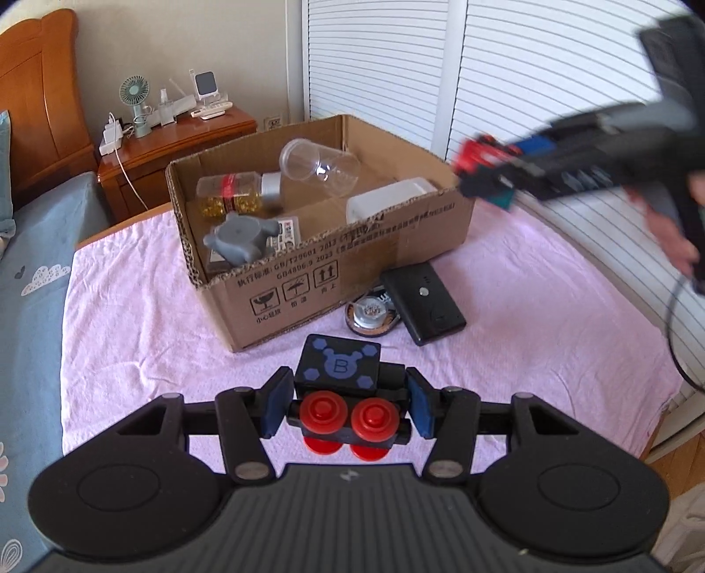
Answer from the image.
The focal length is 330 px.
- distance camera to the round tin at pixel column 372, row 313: 25.2 centimetres.
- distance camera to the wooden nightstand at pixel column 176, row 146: 71.1 centimetres.
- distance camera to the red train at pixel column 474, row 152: 18.5 centimetres.
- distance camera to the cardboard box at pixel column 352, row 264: 24.2 centimetres.
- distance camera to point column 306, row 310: 24.8 centimetres.
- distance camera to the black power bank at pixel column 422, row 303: 24.9 centimetres.
